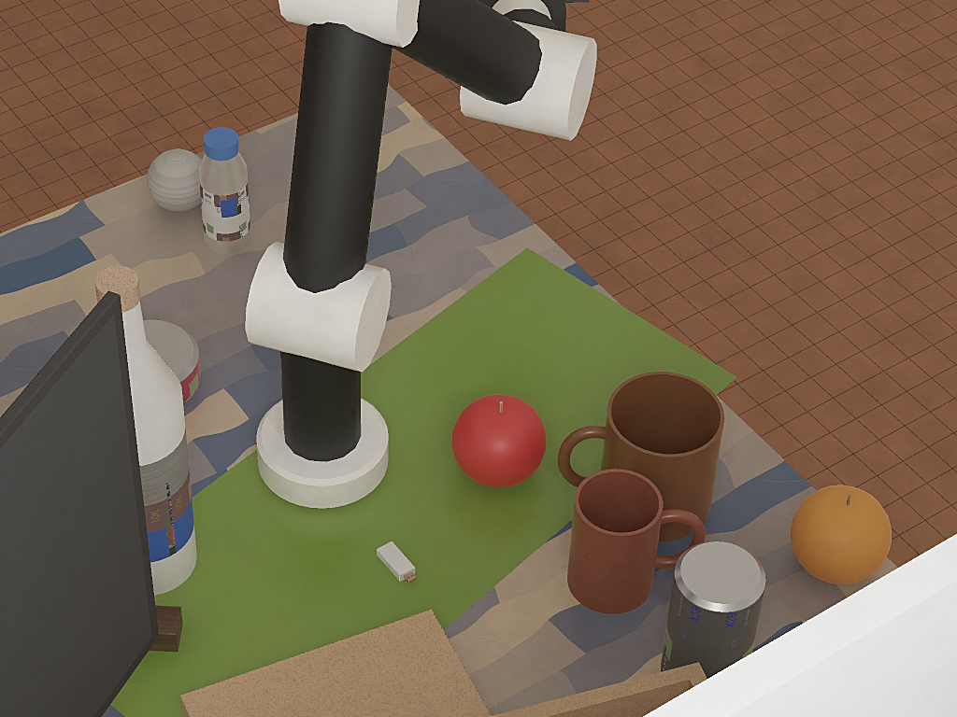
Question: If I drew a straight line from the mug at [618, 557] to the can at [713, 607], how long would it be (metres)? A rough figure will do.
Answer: 0.1 m.

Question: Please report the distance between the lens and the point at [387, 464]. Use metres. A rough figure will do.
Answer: 1.8 m.

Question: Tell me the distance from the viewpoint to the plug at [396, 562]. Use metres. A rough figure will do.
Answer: 1.8 m.

